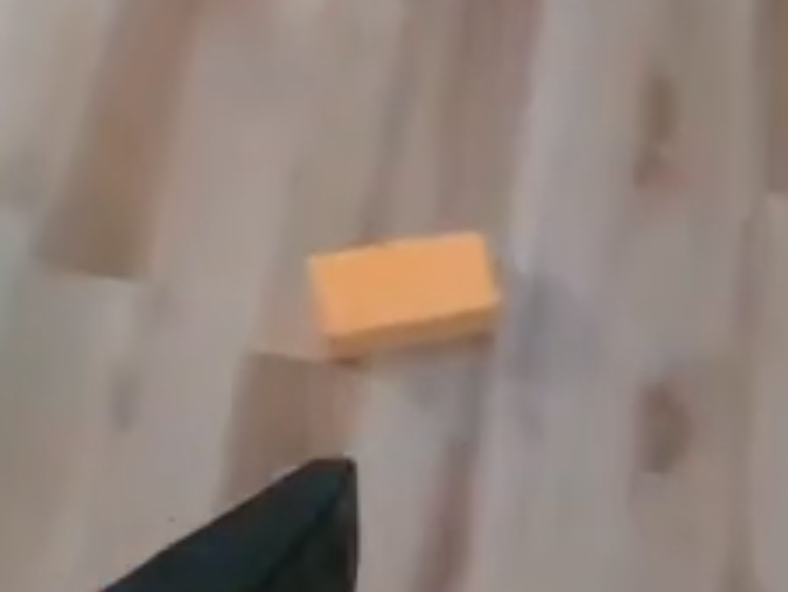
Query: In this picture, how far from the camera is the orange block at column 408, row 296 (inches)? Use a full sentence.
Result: The estimated depth of the orange block at column 408, row 296 from the camera is 15.2 in.
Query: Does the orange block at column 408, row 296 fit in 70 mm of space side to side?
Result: Yes.
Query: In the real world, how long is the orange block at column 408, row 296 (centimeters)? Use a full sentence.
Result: Along its longest axis, the orange block at column 408, row 296 measures 6.4 cm.
